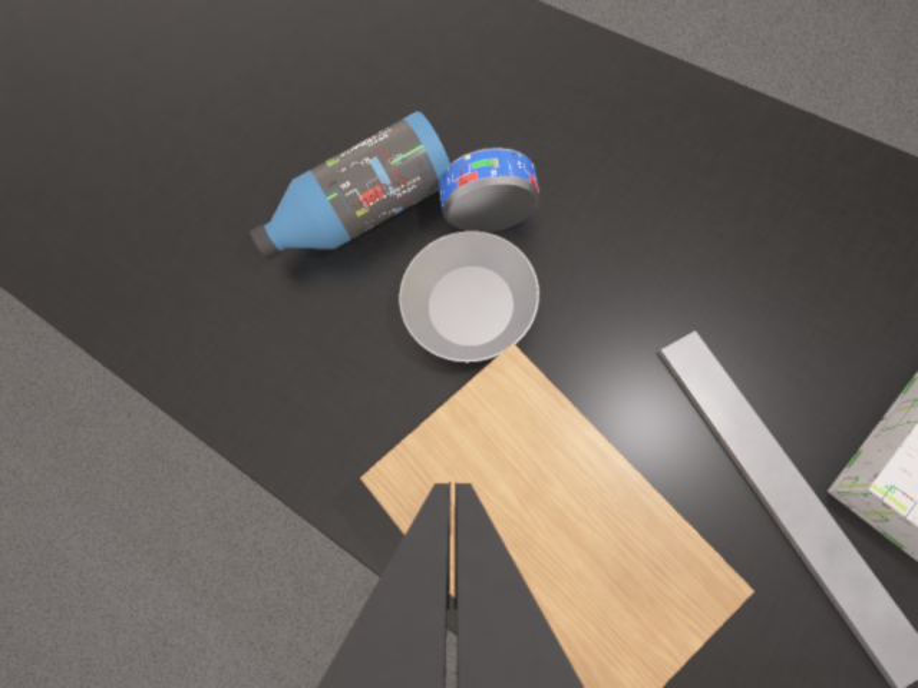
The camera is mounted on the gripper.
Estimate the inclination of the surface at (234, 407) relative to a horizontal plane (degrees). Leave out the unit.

0

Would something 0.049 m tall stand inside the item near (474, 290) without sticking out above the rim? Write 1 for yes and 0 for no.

0

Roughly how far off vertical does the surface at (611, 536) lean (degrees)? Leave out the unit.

90

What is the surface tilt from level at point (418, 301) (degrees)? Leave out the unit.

52

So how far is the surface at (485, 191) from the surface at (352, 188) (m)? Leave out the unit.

0.116

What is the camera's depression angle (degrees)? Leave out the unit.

72

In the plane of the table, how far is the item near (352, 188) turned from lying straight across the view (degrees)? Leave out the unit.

30

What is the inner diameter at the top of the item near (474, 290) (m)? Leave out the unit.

0.116

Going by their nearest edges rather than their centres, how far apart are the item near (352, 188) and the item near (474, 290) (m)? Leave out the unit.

0.048

